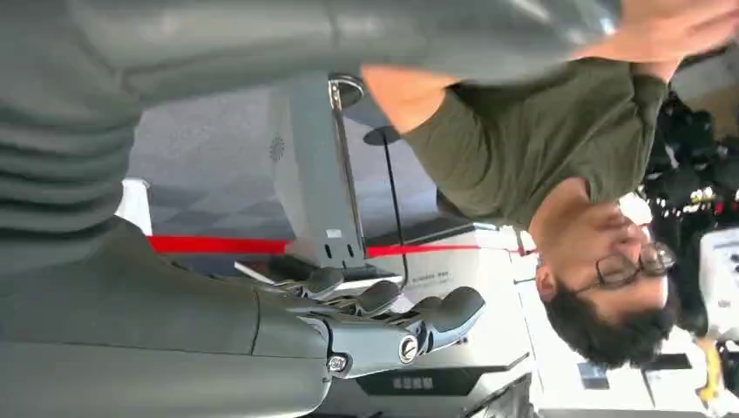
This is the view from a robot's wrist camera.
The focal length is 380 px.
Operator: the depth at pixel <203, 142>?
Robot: 7.1 feet.
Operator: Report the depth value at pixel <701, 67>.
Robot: 7.5 feet.
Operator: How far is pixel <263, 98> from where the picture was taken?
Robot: 6.2 feet.
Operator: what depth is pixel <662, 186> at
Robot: 4.9 feet.
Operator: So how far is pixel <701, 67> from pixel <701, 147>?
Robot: 3.9 feet.
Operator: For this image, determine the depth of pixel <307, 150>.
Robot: 4.4 feet.
